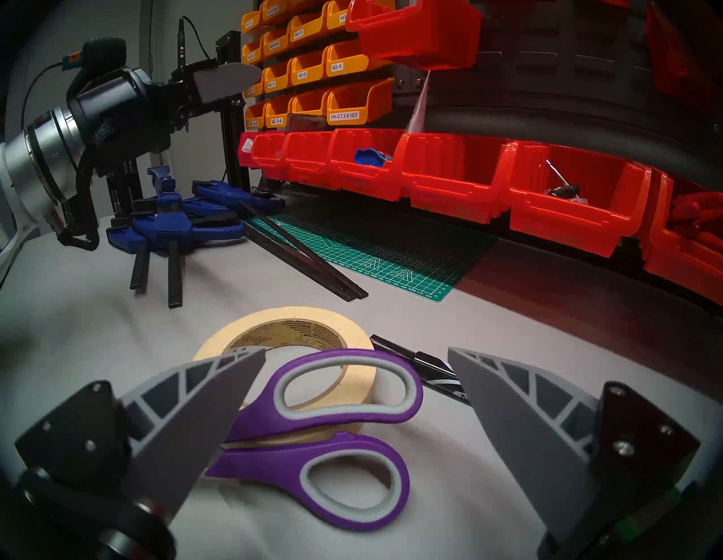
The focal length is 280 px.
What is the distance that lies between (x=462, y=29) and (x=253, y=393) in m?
0.431

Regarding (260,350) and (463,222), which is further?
(463,222)

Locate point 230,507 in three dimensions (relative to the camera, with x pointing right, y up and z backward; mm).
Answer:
(-59, -108, -109)

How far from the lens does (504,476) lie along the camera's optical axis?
125mm

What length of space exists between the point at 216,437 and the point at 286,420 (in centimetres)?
4.2

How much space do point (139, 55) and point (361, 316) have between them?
7.782 feet

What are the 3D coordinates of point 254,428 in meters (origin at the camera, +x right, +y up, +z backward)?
(-0.045, -0.066, -0.114)

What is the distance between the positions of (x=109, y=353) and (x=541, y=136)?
20.30 inches

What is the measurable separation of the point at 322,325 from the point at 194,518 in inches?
5.30

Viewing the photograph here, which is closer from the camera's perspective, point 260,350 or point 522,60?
point 260,350

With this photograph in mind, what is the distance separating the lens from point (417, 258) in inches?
14.62

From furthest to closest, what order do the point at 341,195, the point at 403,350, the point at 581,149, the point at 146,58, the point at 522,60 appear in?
the point at 146,58, the point at 341,195, the point at 522,60, the point at 581,149, the point at 403,350

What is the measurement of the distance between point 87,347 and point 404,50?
42.2 cm

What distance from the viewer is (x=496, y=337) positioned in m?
0.228

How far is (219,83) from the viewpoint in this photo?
195mm

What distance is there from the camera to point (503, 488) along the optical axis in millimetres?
119

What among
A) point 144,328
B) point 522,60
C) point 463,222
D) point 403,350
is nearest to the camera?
point 403,350

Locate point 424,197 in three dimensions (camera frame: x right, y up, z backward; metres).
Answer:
(0.067, 0.080, -0.269)

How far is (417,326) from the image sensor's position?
0.240 meters

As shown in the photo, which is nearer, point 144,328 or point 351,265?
point 144,328

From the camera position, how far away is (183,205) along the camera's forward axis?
0.474 metres

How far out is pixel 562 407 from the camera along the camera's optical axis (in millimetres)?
64

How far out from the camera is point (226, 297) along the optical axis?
0.273 meters
